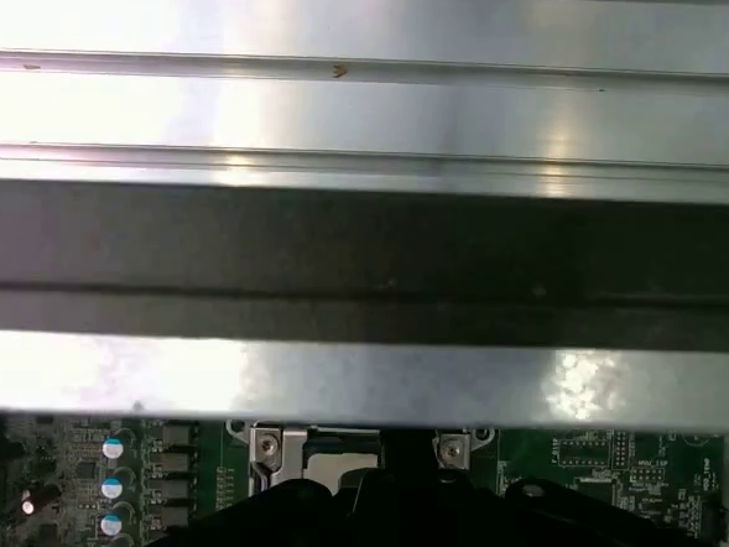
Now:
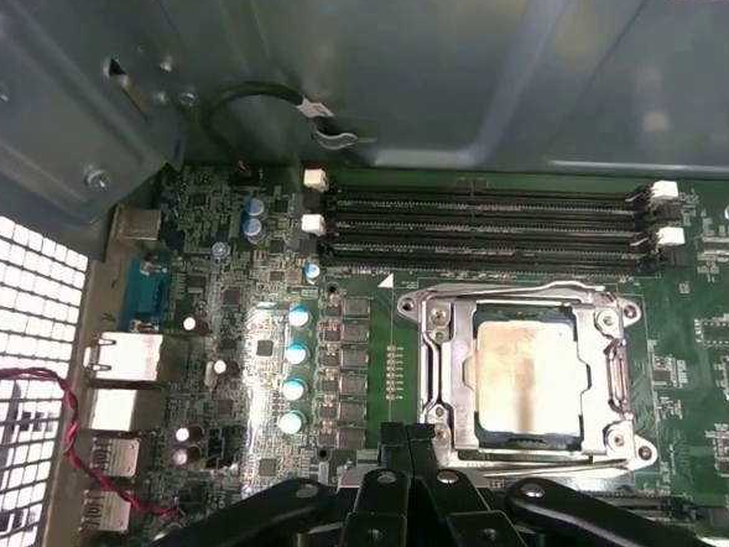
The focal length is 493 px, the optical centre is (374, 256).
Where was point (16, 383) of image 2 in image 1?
out of view
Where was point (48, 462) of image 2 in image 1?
out of view
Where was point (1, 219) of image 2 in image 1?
out of view
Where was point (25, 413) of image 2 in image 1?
out of view
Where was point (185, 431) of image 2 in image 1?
out of view
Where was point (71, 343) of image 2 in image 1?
out of view
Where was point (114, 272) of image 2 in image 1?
out of view
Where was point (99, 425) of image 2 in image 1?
out of view
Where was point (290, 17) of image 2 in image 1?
out of view
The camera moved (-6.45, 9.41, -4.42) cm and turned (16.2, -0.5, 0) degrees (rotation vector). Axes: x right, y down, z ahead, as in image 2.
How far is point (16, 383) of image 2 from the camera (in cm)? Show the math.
Match in image 1: out of view, so can't triangulate
Depth ≈ 14.1 cm
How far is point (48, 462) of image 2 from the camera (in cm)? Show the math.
Match in image 1: out of view, so can't triangulate
Depth ≈ 15.5 cm
